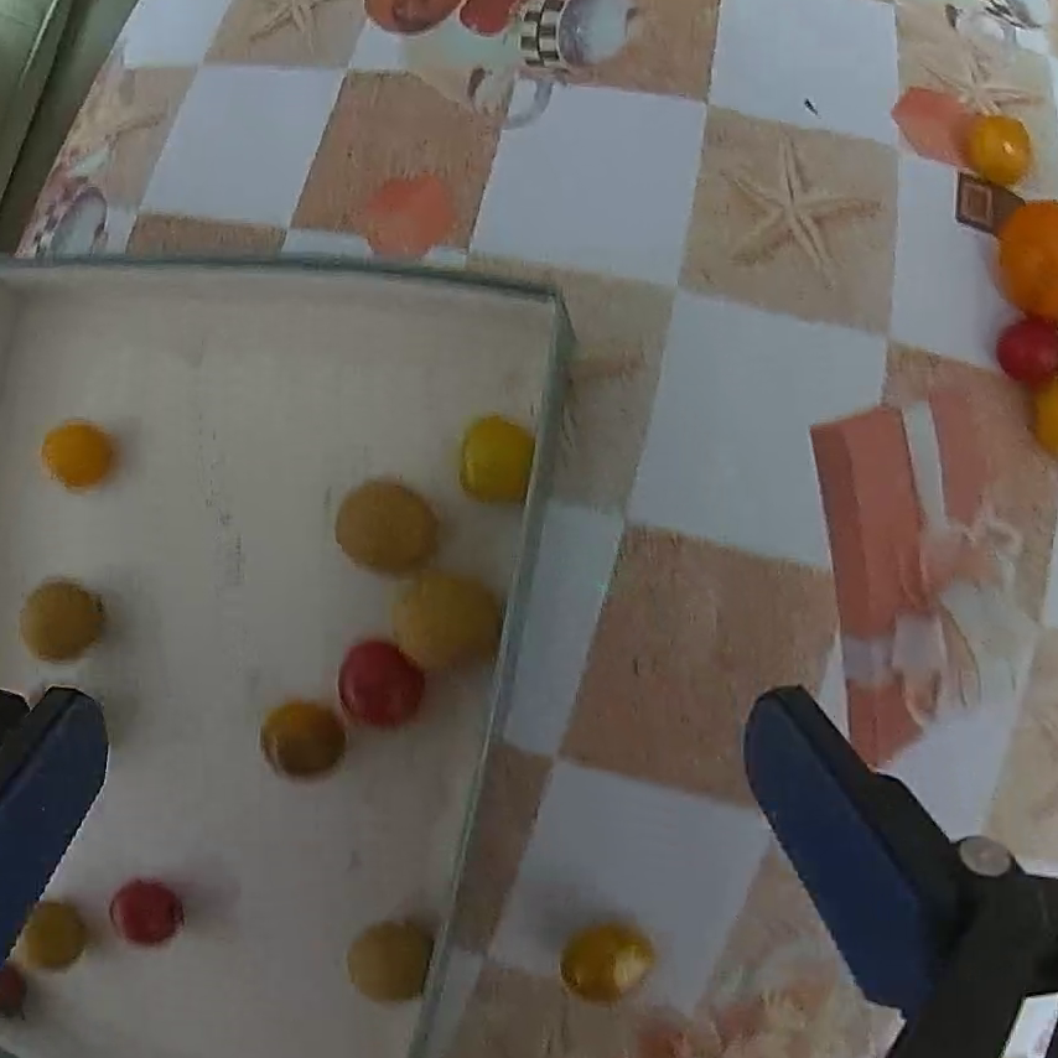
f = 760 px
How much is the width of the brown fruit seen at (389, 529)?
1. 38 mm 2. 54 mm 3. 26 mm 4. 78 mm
3
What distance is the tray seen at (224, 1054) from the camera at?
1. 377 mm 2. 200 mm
2
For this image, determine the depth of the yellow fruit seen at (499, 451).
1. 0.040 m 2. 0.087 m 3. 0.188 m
3
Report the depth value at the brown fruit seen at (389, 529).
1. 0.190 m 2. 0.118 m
1
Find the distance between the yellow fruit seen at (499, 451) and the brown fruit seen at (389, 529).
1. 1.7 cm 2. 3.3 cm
2
